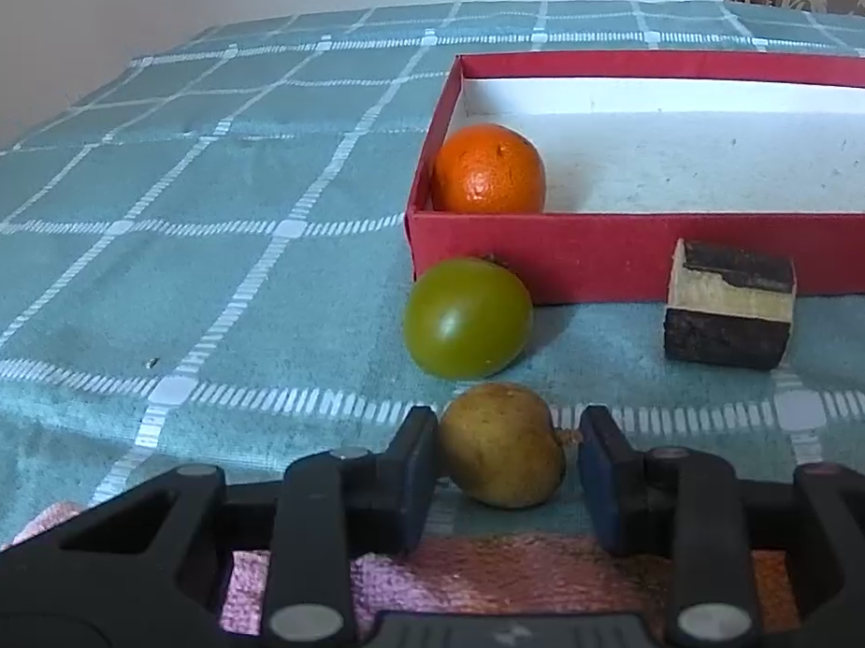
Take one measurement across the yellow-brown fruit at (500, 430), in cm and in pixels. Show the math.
Actual size ≈ 2.9 cm
Edges: (491, 382), (515, 510)
Size in the image = √((515 − 491)² + (510 − 382)²) = 130 px
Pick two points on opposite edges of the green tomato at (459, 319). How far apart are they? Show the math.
Actual size ≈ 3.5 cm
Edges: (402, 319), (532, 319)
Size in the image = 532 − 402 = 130 px
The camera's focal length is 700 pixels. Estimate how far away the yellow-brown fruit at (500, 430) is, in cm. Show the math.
Distance from the camera = focal length × actual size / size in the image = 700 × 2.9 / 130 = 15.6 cm
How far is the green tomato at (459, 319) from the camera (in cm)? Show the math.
Distance from the camera = focal length × actual size / size in the image = 700 × 3.5 / 130 = 18.8 cm
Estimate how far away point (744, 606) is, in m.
0.06
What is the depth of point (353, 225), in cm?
27.6
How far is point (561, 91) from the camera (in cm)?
36.7
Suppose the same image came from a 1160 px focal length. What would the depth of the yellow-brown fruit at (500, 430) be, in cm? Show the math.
Distance from the camera = focal length × actual size / size in the image = 1160 × 2.9 / 130 = 25.9 cm
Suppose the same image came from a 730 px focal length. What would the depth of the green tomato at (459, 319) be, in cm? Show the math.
Distance from the camera = focal length × actual size / size in the image = 730 × 3.5 / 130 = 19.7 cm
